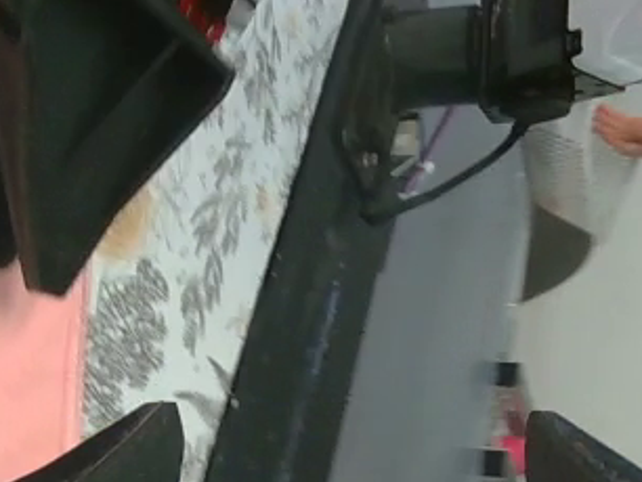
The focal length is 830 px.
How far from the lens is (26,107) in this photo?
0.641 feet

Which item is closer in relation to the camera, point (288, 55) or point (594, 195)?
point (288, 55)

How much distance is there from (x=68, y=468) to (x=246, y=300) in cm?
27.6

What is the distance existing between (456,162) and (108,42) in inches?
21.64

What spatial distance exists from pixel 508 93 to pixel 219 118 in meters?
0.206

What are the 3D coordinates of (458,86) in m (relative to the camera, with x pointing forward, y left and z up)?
(0.524, -0.086, 0.095)

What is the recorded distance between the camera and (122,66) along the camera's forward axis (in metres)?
0.213

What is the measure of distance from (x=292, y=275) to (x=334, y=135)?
9.5 cm

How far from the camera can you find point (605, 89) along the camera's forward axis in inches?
18.98

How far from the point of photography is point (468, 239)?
781 millimetres

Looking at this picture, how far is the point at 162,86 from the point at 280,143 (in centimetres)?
19.7

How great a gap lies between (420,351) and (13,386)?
424mm

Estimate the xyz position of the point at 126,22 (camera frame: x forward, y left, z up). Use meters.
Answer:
(0.207, 0.047, 0.053)

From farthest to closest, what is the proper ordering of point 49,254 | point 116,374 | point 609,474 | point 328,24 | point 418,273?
point 418,273 > point 328,24 > point 116,374 > point 49,254 > point 609,474

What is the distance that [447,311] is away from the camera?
2.320 ft

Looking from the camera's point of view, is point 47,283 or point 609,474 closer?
point 609,474

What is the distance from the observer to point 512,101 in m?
0.496

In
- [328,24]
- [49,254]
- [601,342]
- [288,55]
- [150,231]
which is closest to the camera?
[49,254]

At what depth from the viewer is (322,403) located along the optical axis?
0.462 metres

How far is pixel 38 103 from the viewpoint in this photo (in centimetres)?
20.0

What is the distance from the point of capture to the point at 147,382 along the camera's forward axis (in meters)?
0.313

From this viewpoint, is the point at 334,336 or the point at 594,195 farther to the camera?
the point at 594,195

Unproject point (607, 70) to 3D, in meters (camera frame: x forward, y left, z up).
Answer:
(0.452, -0.156, 0.092)
